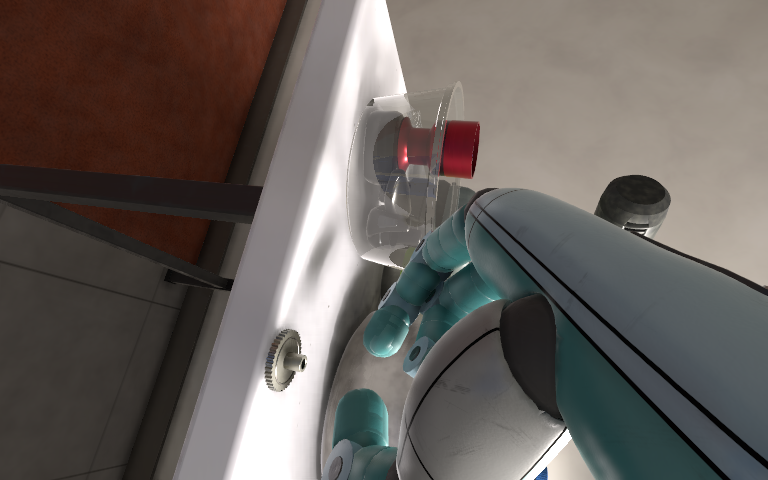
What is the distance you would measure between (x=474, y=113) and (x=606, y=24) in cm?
47.2

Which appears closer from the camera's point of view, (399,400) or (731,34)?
(399,400)

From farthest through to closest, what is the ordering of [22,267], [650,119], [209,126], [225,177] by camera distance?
[225,177], [209,126], [650,119], [22,267]

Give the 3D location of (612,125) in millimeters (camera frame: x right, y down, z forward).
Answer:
(610, -306, 1079)

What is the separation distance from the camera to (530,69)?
119.2cm

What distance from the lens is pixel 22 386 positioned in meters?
0.773

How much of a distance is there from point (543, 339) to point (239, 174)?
1.304 m

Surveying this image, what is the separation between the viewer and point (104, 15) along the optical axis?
842mm

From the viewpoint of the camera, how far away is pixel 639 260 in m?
0.076

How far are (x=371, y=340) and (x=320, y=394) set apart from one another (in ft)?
0.284

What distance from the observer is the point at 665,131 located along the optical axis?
1043 mm

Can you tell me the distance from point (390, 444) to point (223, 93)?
123.6 centimetres

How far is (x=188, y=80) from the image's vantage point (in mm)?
1081

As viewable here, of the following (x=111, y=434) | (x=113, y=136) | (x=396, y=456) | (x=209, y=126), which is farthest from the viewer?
(x=209, y=126)

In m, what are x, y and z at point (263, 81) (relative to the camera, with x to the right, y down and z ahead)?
(-0.413, -0.543, 1.384)

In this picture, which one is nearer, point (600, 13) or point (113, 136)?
point (113, 136)

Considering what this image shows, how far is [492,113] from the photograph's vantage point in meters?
1.168

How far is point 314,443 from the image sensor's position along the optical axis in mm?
250

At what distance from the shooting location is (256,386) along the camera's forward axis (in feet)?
0.588

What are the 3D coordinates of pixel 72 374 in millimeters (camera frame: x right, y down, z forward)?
(-667, 288, 866)

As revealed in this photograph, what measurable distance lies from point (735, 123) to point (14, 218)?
1593 millimetres

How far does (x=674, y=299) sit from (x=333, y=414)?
0.224 metres

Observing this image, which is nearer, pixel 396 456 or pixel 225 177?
pixel 396 456
